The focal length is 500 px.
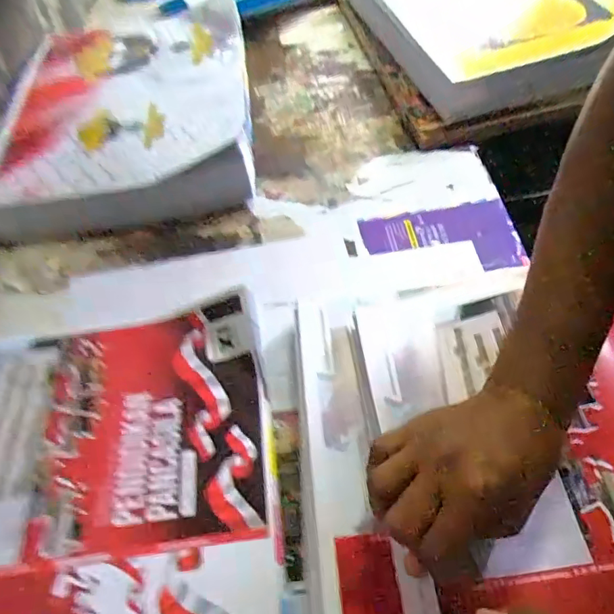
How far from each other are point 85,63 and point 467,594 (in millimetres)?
840

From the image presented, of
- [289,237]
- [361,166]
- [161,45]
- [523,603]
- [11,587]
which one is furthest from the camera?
[161,45]

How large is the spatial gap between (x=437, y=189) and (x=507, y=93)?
0.163 metres

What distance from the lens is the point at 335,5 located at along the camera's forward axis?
98.1cm

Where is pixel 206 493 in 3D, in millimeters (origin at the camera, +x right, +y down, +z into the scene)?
(-81, 152, 402)

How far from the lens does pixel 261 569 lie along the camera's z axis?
36.6 centimetres

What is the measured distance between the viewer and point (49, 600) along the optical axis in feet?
1.187

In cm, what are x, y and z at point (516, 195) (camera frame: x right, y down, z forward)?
(30.3, -16.0, 72.2)

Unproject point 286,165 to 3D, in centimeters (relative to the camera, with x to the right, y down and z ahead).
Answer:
(-2.7, -18.5, 67.1)

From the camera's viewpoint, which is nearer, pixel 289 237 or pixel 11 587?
pixel 11 587

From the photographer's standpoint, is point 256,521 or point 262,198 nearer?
point 256,521

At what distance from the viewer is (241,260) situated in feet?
1.910

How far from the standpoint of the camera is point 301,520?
0.402 m

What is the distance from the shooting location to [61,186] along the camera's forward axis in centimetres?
60.3

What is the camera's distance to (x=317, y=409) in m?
0.413

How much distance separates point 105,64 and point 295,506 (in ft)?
2.334

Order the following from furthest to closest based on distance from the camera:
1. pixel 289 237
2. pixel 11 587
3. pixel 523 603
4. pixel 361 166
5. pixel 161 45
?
pixel 161 45
pixel 361 166
pixel 289 237
pixel 11 587
pixel 523 603

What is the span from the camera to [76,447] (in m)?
0.436

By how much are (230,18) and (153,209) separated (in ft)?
1.378

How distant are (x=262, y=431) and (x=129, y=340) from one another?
16.7 cm

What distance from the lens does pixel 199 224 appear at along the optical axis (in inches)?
24.55

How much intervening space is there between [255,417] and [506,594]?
0.773 feet

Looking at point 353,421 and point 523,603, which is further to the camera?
point 353,421
